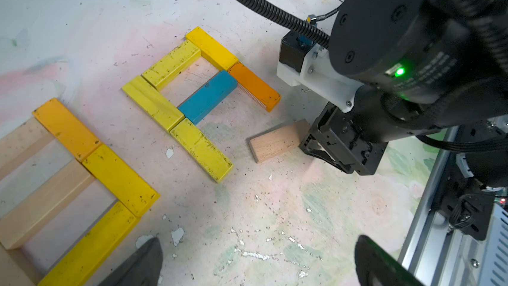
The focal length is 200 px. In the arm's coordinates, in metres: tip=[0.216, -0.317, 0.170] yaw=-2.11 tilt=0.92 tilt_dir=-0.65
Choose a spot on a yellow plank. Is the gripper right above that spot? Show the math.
Yellow plank: pixel (211, 159)
Spot straight below the gripper: (238, 231)
Error right in the picture ≈ -0.036 m
Error up in the picture ≈ 0.076 m
Picture right, in the arm's axes = (cos(yaw), sin(yaw)) = (cos(-2.11), sin(-2.11)) = (-0.513, -0.858)
Picture up, in the arm's axes = (-sin(yaw), cos(yaw)) = (0.858, -0.513)
Move = error right × picture right + error up × picture up = -0.036 × (-0.513, -0.858) + 0.076 × (0.858, -0.513) = (0.084, -0.008) m
Goal = tip + move = (0.216, -0.317) + (0.084, -0.008) = (0.300, -0.325) m
Distance to move = √(0.084² + (-0.008)²) = 0.084 m
Lined up (within 0.02 m)? 0.084 ≥ 0.02, so no
